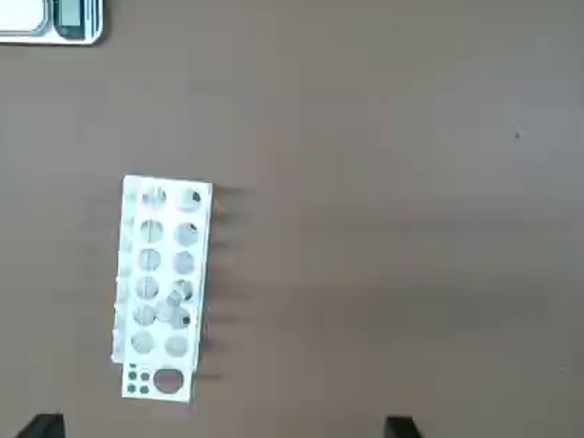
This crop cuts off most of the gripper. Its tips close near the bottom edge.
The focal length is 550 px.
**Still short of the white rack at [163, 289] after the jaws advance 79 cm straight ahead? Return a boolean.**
False

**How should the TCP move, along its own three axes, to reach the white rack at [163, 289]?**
Left by 9.0 cm, then down by 3.9 cm, then forward by 37.8 cm

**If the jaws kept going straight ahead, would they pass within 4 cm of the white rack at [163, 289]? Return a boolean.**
False

